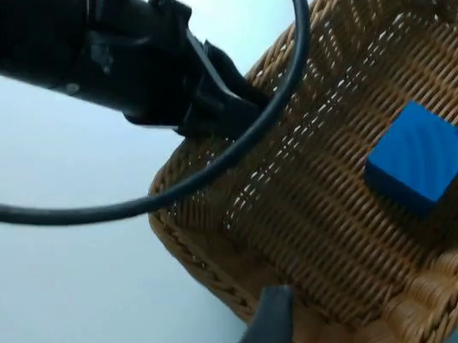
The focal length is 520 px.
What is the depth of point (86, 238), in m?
0.419
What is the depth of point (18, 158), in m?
0.452
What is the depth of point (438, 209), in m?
0.366
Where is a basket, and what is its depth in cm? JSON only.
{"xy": [449, 36], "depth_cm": 40.8}
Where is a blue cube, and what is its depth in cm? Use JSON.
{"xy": [415, 160], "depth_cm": 32.4}
